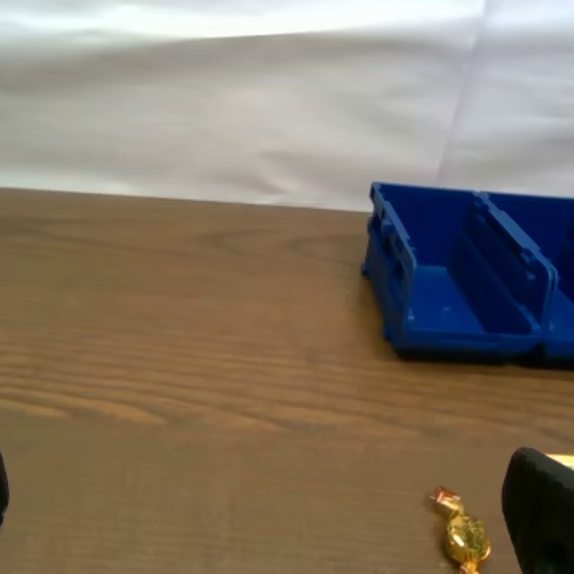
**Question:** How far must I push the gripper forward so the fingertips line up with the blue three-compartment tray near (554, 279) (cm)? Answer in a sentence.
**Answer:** Projected onto the approach axis, the distance from the fingertips to the blue three-compartment tray near (554, 279) comes to 25.7 centimeters.

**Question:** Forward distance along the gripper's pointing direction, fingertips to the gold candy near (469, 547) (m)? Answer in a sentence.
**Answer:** Projected onto the approach axis, the distance from the fingertips to the gold candy near (469, 547) comes to 0.104 meters.

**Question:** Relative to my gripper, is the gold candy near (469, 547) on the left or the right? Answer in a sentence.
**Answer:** Relative to the end effector, the gold candy near (469, 547) falls on the right.

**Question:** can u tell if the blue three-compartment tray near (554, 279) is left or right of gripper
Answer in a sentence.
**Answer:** To line up with the blue three-compartment tray near (554, 279), the gripper must shift right.

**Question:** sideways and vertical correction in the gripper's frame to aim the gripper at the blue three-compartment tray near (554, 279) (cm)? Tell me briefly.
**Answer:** Move 19.4 centimeters right and 7.7 centimeters down.

